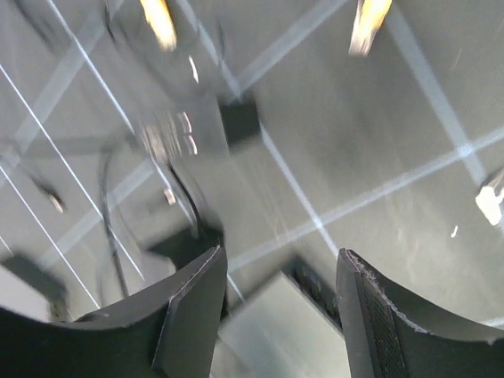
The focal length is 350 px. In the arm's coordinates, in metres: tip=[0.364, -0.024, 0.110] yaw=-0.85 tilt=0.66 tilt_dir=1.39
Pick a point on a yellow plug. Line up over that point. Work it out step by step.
Yellow plug: at (367, 26)
Where the gripper would land: (346, 192)
Offset right in the picture ~ 0.006 m
Offset up in the picture ~ 0.099 m
Picture right, in the arm's axes = (cos(yaw), sin(yaw)) = (cos(-0.85), sin(-0.85)) = (0.660, -0.751)
Picture up, in the arm's axes = (-sin(yaw), cos(yaw)) = (0.751, 0.660)
Move = offset right * picture right + offset up * picture up = 0.006 * (0.660, -0.751) + 0.099 * (0.751, 0.660) = (0.078, 0.061) m
New position = tip + move = (0.364, -0.024) + (0.078, 0.061) = (0.442, 0.037) m
Distance to move = sqrt(0.078**2 + 0.061**2) = 0.099 m
Already lined up (within 0.02 m)? 0.099 >= 0.02, so no
